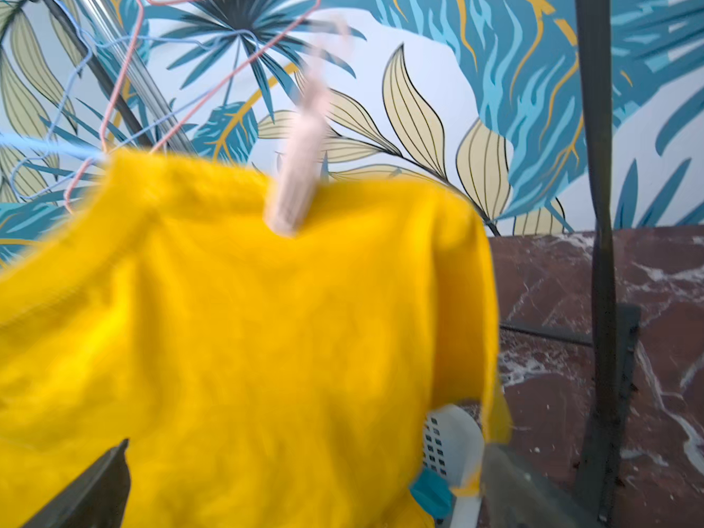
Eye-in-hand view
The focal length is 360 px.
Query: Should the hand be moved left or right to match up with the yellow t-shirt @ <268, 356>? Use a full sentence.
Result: To grasp the yellow t-shirt, the jaws have to slide left.
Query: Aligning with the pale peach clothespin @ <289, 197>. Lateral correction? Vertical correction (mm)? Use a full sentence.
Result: Before approaching the pale peach clothespin @ <289, 197>, the arm must first move 7 mm to the left and 44 mm up.
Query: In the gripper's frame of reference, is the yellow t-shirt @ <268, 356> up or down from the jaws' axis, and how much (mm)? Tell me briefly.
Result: Go 36 mm down.
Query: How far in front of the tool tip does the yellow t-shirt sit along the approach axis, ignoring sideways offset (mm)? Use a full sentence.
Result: The forward distance from the fingertips along the tool axis to the yellow t-shirt is 81 mm.
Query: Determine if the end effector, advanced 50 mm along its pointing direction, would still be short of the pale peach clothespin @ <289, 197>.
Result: Yep.
